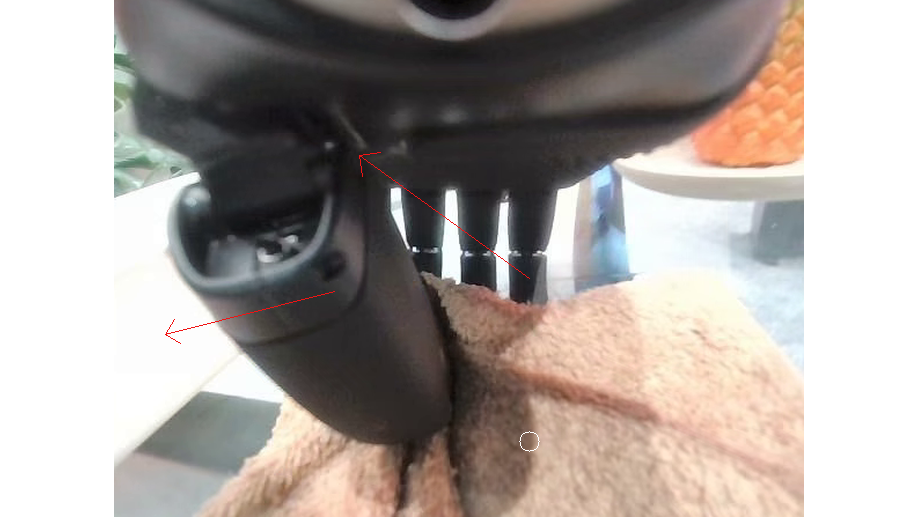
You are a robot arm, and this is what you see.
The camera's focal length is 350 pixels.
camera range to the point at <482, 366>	7 cm
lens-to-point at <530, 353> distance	7 cm
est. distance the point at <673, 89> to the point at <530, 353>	5 cm
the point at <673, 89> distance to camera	5 cm
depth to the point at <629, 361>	7 cm
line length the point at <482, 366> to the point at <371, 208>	4 cm
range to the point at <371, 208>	6 cm
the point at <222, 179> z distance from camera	5 cm
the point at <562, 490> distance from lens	7 cm
